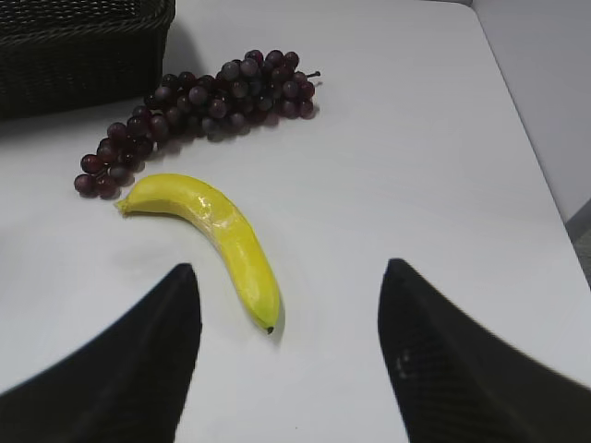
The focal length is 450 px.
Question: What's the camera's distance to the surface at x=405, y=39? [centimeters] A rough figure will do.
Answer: About 61 cm

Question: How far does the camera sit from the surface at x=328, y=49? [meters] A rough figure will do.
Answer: About 0.59 m

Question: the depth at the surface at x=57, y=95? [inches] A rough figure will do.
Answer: About 18 in

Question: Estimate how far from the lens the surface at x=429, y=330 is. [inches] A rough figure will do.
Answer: About 3 in

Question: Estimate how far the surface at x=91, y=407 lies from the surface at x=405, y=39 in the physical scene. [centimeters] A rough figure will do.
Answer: About 63 cm

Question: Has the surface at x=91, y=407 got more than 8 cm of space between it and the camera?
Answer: No

